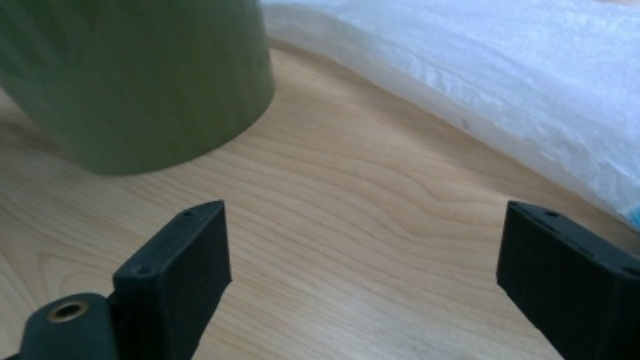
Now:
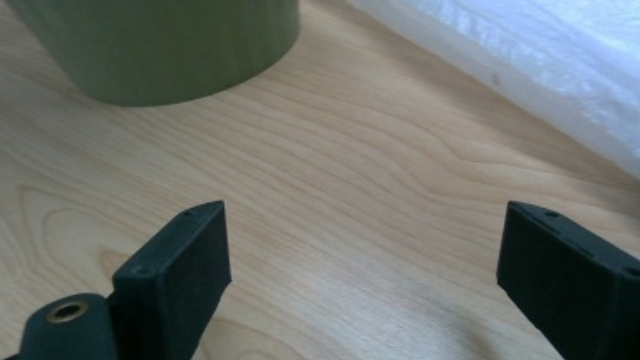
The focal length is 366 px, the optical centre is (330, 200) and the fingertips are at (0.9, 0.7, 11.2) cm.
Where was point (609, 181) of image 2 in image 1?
[574, 212]
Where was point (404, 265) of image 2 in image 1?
[389, 305]
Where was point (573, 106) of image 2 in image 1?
[532, 146]
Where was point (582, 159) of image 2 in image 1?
[549, 193]
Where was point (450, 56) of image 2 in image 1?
[424, 104]
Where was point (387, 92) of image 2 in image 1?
[369, 142]
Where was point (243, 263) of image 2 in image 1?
[243, 313]
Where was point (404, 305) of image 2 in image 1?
[390, 343]
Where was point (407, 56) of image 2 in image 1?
[386, 106]
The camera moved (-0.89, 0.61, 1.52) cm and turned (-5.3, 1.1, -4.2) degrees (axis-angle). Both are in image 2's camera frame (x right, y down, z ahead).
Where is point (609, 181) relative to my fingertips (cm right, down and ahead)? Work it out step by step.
Match in image 1: (574, 212)
Lens distortion: small
Without the rotation = (574, 212) rotated by (5.3, -1.1, 4.2) degrees = (563, 196)
Parallax in x = 563 − 609 = -46 px
Pixels from centre = 563 − 330 = 233 px
Depth = (focal length × move right − pixels from centre × move ahead) / parallax = (366 × (-0.89) − 233 × 1.52) / (-46) = (-325.74 − 354.16) / (-46) = -679.9 / (-46) = 14.8 cm
Right of the camera = (x − centre x) × depth / focal length = (609 − 330) × 14.8 / 366 = 11.3 cm
Down from the camera = (y − centre y) × depth / focal length = (181 − 200) × 14.8 / 366 = -0.8 cm
Offset = (right, down, depth) − fingertips = (11.3, -0.8, 14.8) − (0.9, 0.7, 11.2) = (10.4, -1.5, 3.6) cm
If I closed now, would that point be between the fingertips? no
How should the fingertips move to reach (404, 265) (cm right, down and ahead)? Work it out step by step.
Match in image 1: (389, 305)
Lens distortion: small
Without the rotation = (389, 305) rotated by (5.3, -1.1, 4.2) degrees = (374, 273)
Parallax in x = 374 − 404 = -30 px
Pixels from centre = 374 − 330 = 44 px
Depth = (focal length × move right − pixels from centre × move ahead) / parallax = (366 × (-0.89) − 44 × 1.52) / (-30) = (-325.74 − 66.88) / (-30) = -392.62 / (-30) = 13.1 cm
Right of the camera = (x − centre x) × depth / focal length = (404 − 330) × 13.1 / 366 = 2.6 cm
Down from the camera = (y − centre y) × depth / focal length = (265 − 200) × 13.1 / 366 = 2.3 cm
Offset = (right, down, depth) − fingertips = (2.6, 2.3, 13.1) − (0.9, 0.7, 11.2) = (1.7, 1.6, 1.9) cm
If I closed now, would that point be between the fingertips? no
